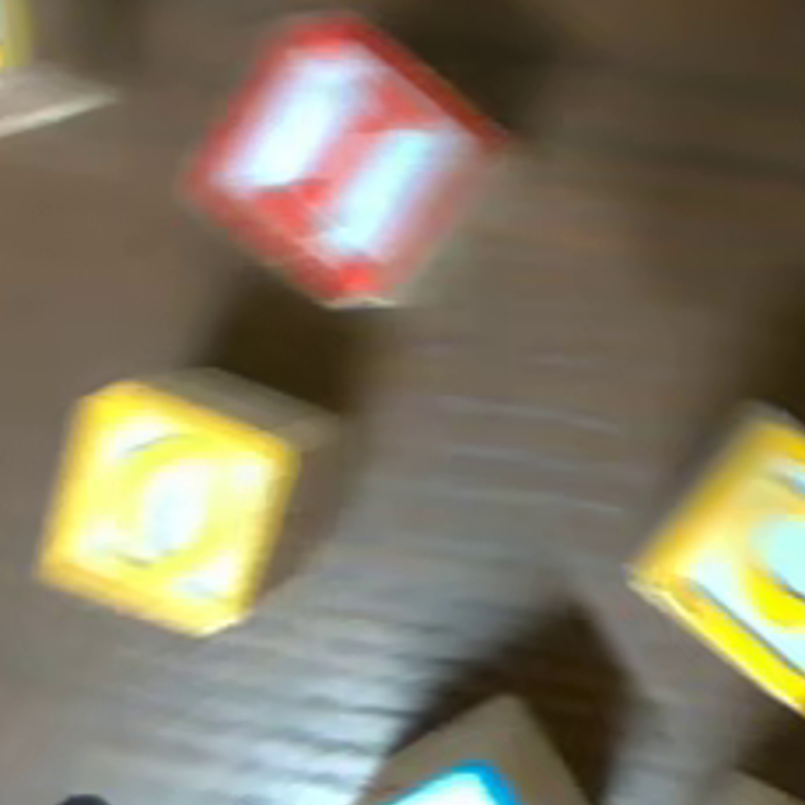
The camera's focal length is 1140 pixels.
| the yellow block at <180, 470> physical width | 3.3 cm |
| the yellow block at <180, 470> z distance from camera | 16.2 cm |
